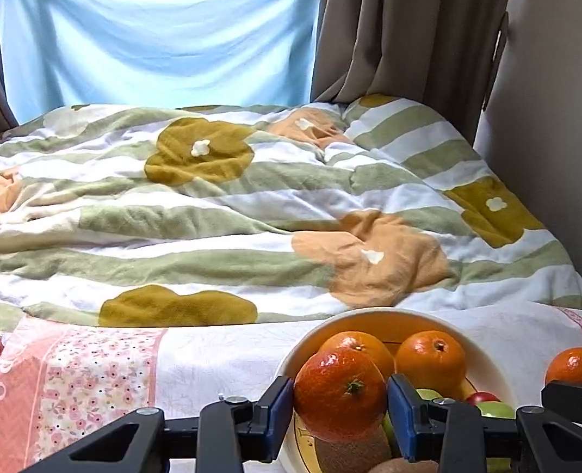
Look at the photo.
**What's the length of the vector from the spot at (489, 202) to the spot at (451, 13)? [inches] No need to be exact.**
~28 in

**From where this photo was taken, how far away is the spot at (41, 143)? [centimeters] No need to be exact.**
~101 cm

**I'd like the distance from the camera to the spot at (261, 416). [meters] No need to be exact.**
~0.11 m

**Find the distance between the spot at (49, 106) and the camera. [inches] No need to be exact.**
~51 in

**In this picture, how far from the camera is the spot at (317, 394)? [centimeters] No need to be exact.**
~14 cm

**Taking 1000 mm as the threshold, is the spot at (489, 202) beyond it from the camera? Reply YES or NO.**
NO

